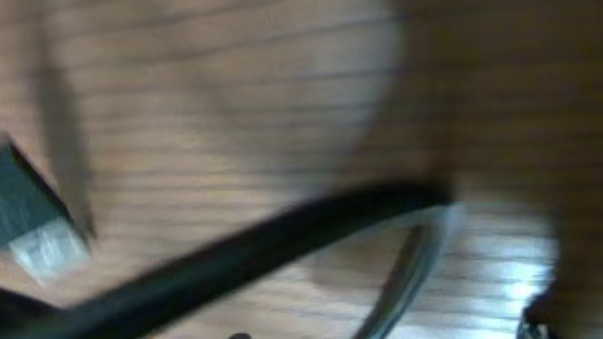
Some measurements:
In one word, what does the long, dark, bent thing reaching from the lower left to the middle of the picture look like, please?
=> Cable
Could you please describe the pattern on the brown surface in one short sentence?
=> It has thin, dark, roughly parallel lines running across it.
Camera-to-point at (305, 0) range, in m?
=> 0.086
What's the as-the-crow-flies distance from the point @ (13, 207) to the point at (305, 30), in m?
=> 0.081
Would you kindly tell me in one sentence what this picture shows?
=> A blurry close-up shows a bent, dark, cable-like strip over a brown, wood-like surface, with part of a dark object with a pale end at the left edge.
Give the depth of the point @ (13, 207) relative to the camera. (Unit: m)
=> 0.133
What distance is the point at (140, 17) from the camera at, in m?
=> 0.103
